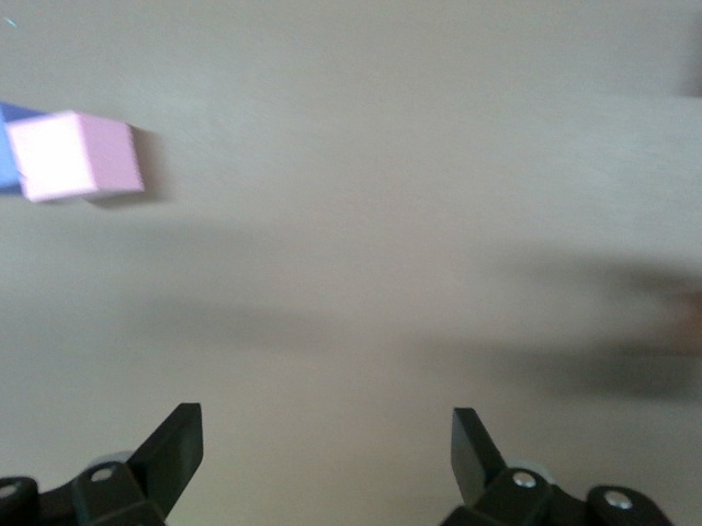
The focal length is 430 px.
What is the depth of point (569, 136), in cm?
33.6
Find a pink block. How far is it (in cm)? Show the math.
Location: (71, 153)
Edges: (68, 111), (81, 196)
Span in the image = √((81 − 68)² + (196 − 111)²) = 86 px
Physical span ≈ 6.5 cm
Depth = focal length × physical span / span in the image = 430 × 6.5 / 86 = 32.5 cm
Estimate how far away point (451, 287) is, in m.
0.367
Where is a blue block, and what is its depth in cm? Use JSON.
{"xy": [13, 181], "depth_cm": 33.9}
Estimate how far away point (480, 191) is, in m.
0.351
